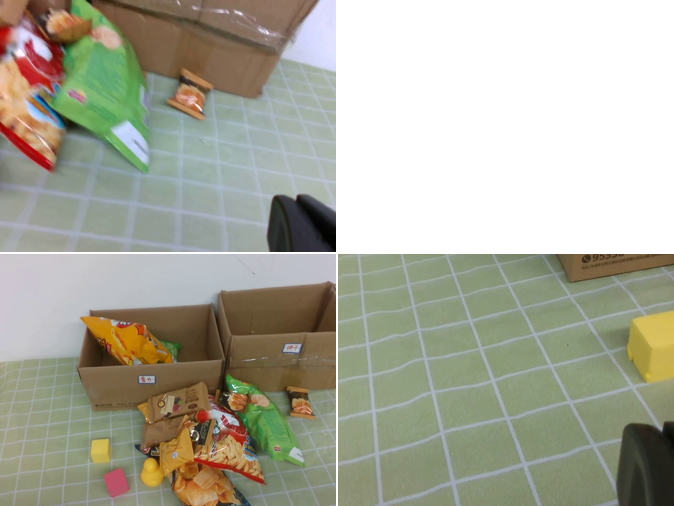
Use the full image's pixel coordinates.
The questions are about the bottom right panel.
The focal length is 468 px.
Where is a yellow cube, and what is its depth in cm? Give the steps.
Position in the image: (663, 344)
Edge pixels: (656, 314), (669, 379)
Size in pixels = √((669 − 656)² + (379 − 314)²) = 66 px
Physical size ≈ 5.1 cm
Depth = focal length × physical size ÷ size in pixels = 468 × 5.1 ÷ 66 = 36.2 cm
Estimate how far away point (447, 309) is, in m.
0.470
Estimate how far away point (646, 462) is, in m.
0.090
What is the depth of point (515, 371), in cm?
39.3
